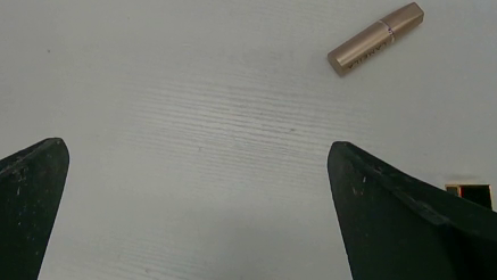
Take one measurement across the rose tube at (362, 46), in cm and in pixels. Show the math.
Real span ≈ 8.2 cm
Edge pixels: (331, 67), (420, 8)
Span in pixels = sqrt((420 - 331)^2 + (67 - 8)^2) = 107 px
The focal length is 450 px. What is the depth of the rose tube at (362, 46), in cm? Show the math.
Depth = focal length * real span / span in pixels = 450 * 8.2 / 107 = 34.5 cm
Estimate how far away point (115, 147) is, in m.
0.362
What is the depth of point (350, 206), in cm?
12.8
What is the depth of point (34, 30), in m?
0.389
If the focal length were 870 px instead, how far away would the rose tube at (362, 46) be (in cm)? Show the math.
Depth = focal length * real span / span in pixels = 870 * 8.2 / 107 = 66.7 cm
